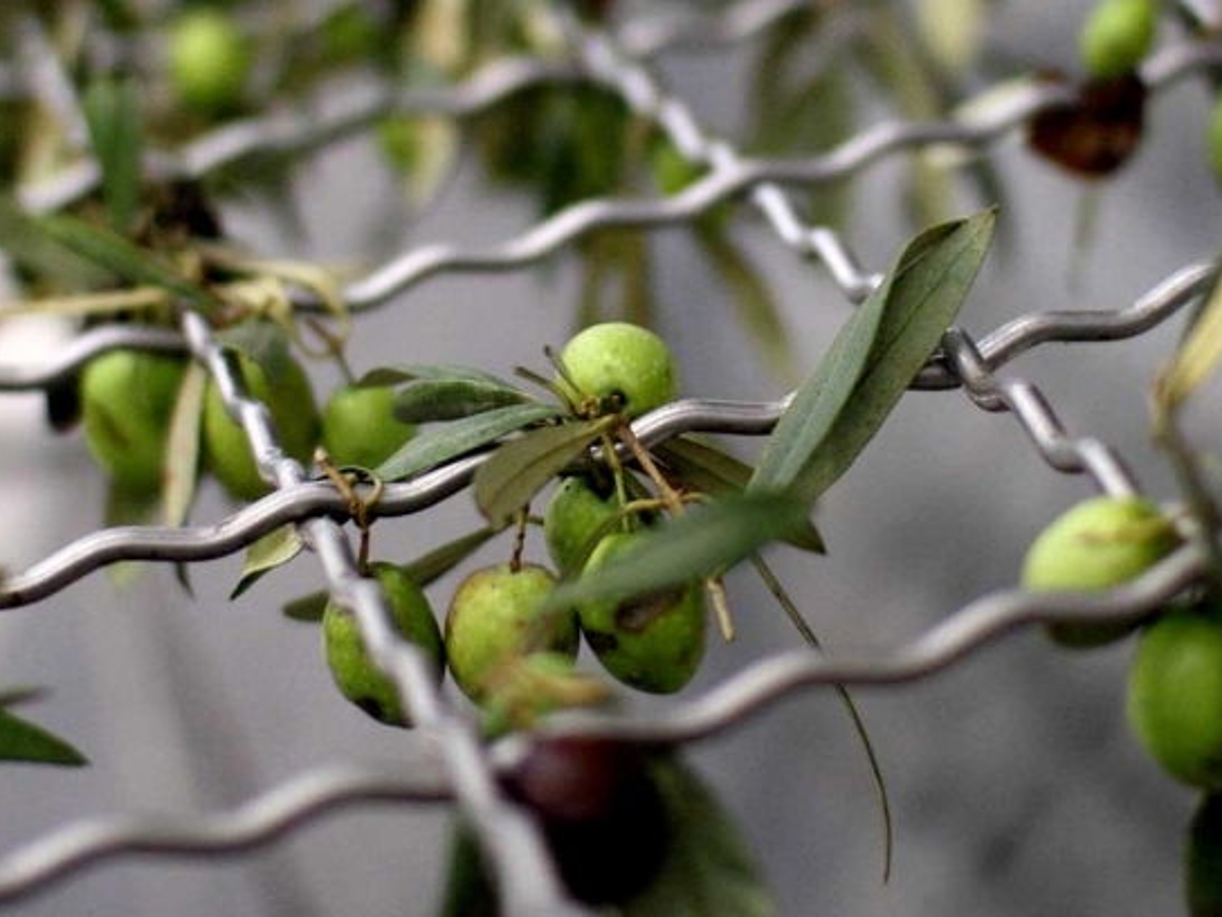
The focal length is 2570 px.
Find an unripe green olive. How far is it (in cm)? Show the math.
Pixel: (1196, 695)
Endpoints: (1191, 612), (1205, 787)
Size in the image = sqrt((1205 - 1191)^2 + (787 - 612)^2) = 176 px
Physical size: about 2.0 cm
Distance from the camera = focal length * physical size / size in the image = 2570 * 2.0 / 176 = 29.2 cm
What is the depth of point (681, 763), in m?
0.290
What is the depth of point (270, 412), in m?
0.415
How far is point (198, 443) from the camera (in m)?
0.421
